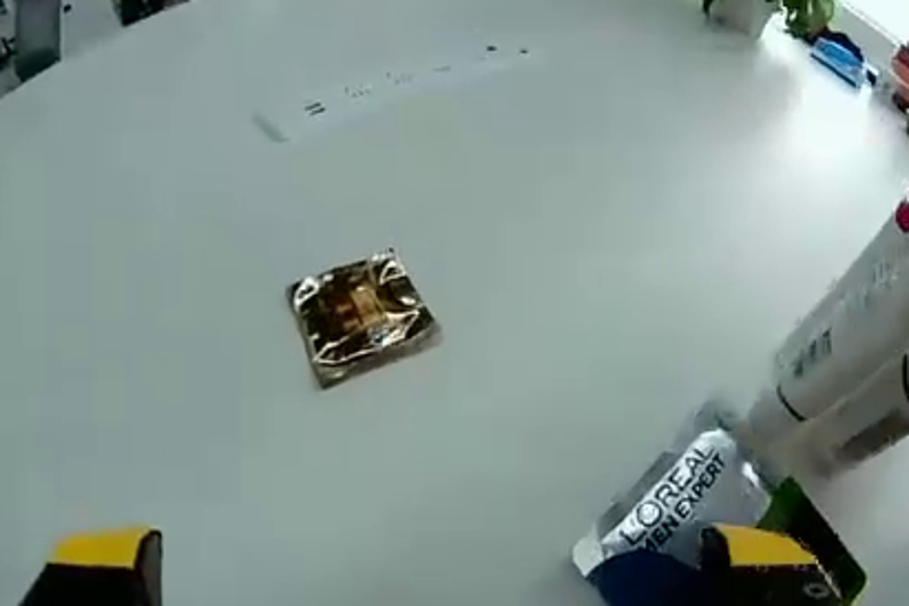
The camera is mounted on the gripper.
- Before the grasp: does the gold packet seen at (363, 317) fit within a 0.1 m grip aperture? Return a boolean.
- True
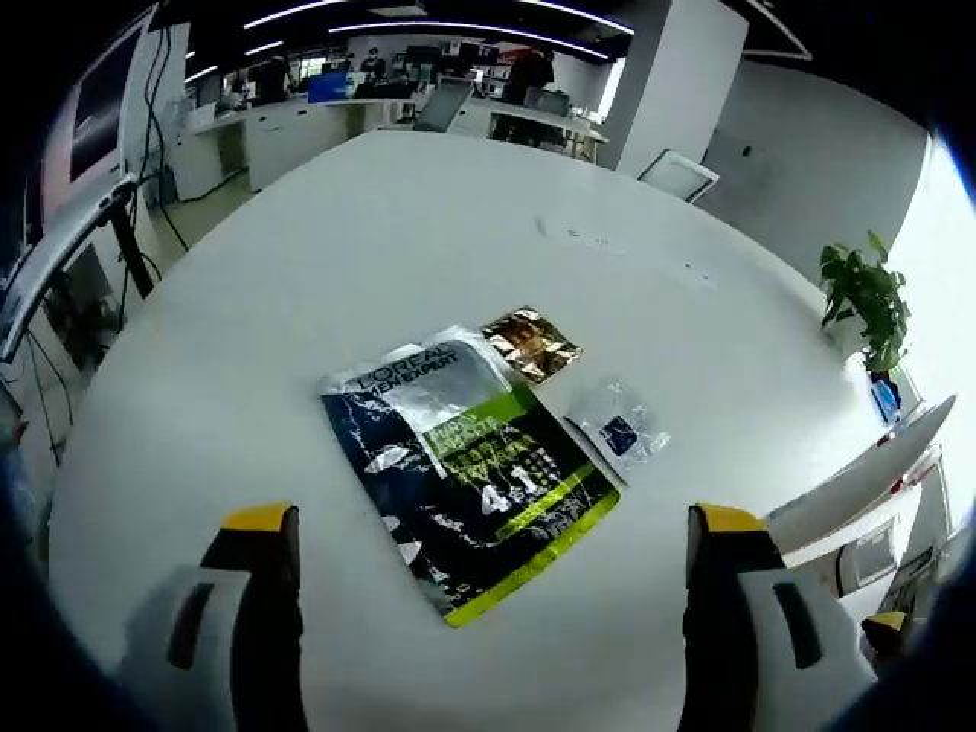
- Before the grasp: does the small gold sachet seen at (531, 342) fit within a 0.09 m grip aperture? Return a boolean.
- True
